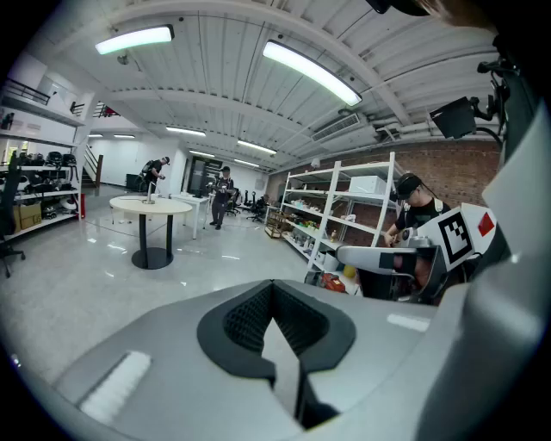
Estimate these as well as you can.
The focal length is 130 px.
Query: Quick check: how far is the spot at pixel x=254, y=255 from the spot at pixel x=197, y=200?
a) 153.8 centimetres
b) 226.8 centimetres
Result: a)
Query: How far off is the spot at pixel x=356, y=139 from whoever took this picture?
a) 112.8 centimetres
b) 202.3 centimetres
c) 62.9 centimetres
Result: b)
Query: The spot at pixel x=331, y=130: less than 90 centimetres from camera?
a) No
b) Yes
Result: a)
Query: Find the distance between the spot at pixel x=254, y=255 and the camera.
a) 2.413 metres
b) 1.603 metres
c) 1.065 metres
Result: a)
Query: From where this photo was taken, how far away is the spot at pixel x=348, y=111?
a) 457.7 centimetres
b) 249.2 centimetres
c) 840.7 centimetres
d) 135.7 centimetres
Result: d)
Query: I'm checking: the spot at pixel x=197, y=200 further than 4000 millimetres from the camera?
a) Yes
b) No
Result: b)
